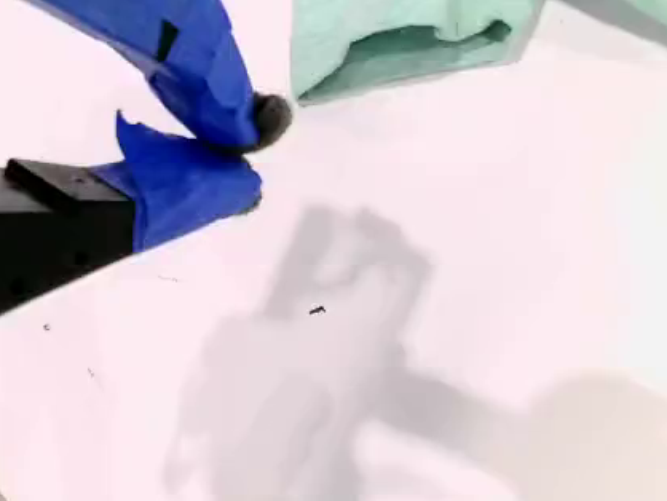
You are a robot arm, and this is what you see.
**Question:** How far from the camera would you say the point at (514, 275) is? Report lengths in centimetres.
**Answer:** I'd estimate 16.8 centimetres.

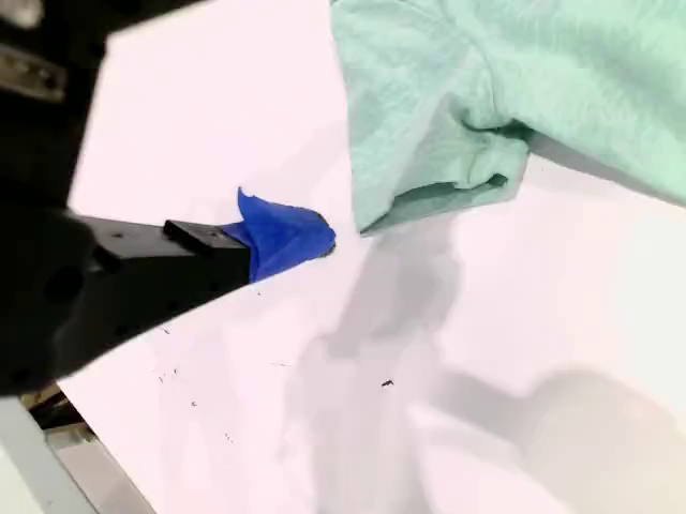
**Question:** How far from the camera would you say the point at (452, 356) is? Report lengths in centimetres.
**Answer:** I'd estimate 15.3 centimetres.

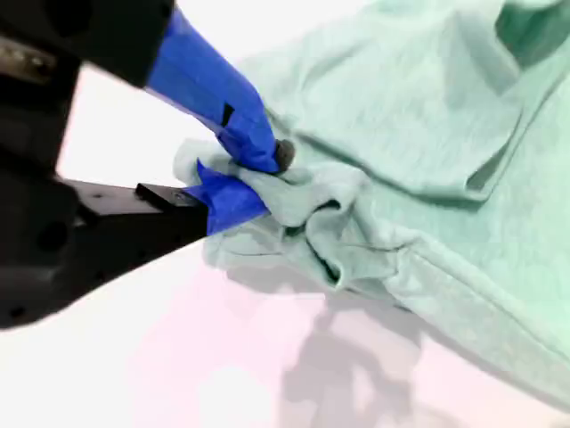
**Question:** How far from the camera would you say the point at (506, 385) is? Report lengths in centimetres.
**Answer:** I'd estimate 12.8 centimetres.

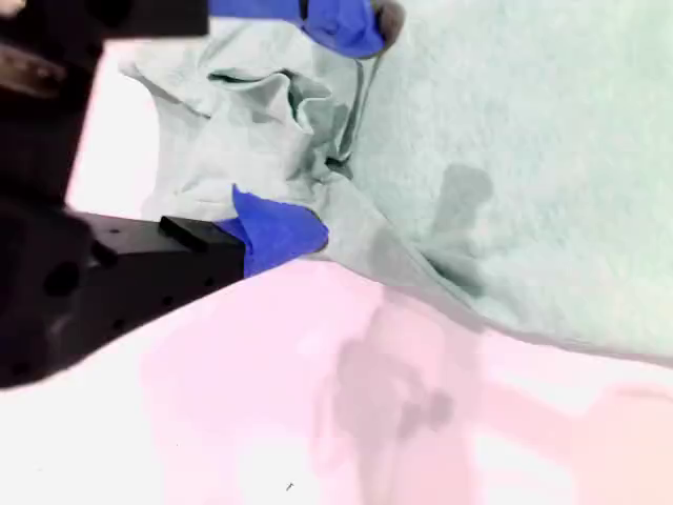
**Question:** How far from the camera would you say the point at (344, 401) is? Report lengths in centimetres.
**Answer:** I'd estimate 19.5 centimetres.

